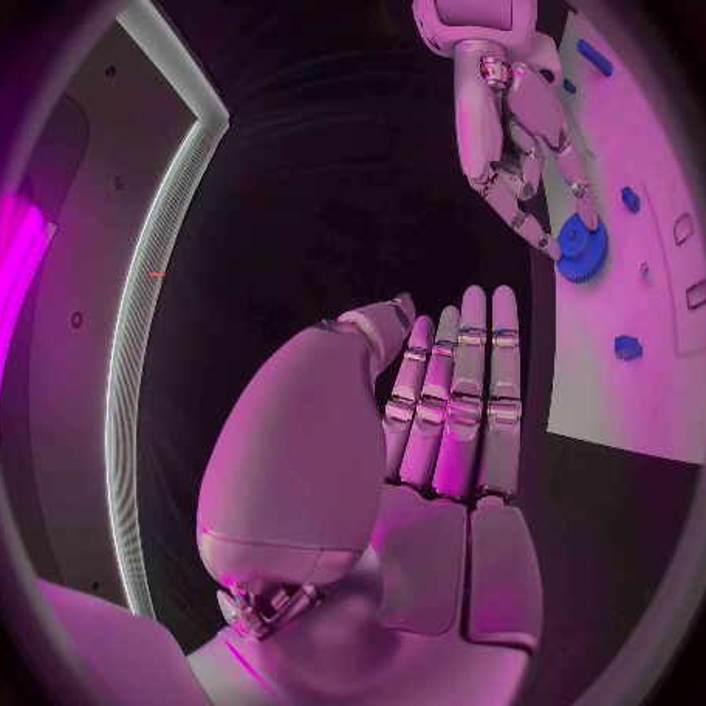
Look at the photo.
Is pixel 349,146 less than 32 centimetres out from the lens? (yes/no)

no

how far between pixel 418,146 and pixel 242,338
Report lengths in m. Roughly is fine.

about 0.99 metres

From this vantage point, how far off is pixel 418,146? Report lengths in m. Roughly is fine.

about 0.73 metres

